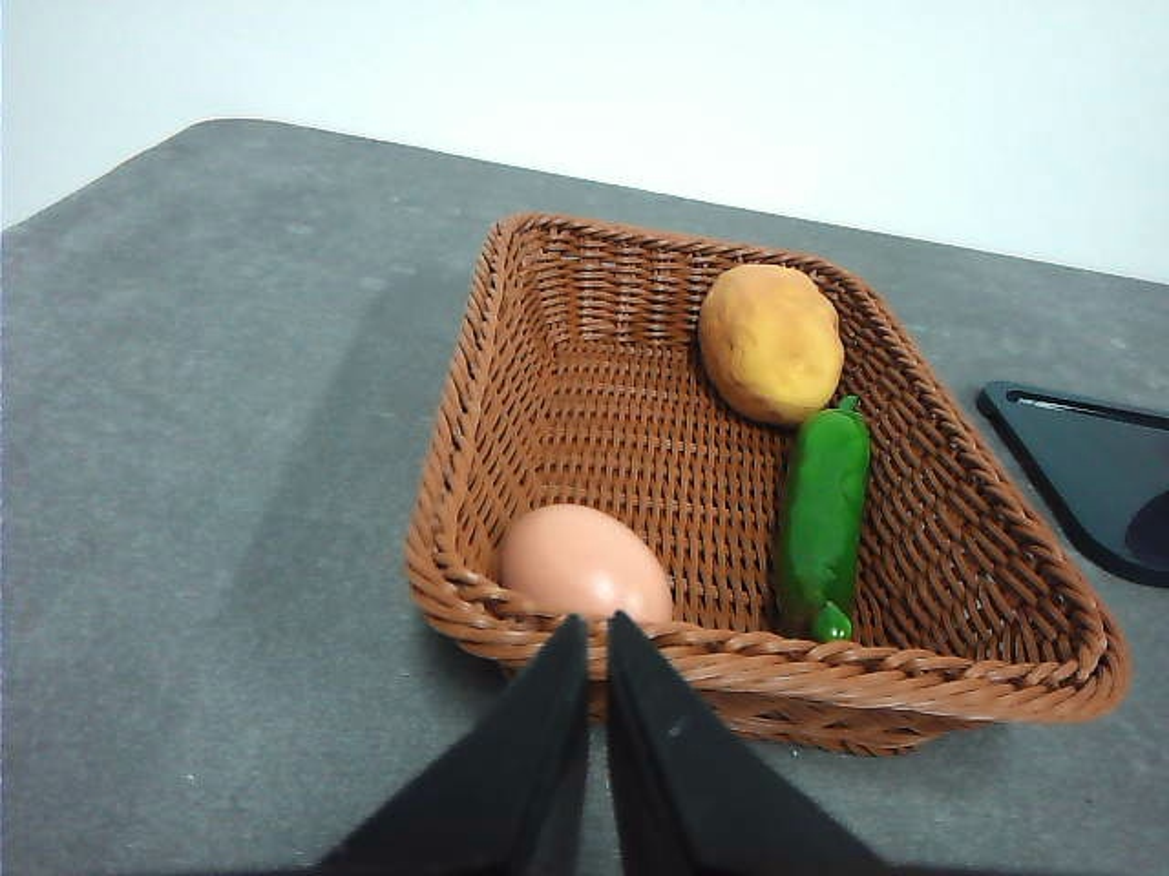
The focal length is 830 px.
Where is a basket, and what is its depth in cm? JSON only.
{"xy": [477, 420], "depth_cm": 26.3}
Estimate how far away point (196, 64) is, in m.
0.651
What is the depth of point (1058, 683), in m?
0.211
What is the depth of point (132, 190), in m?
0.515
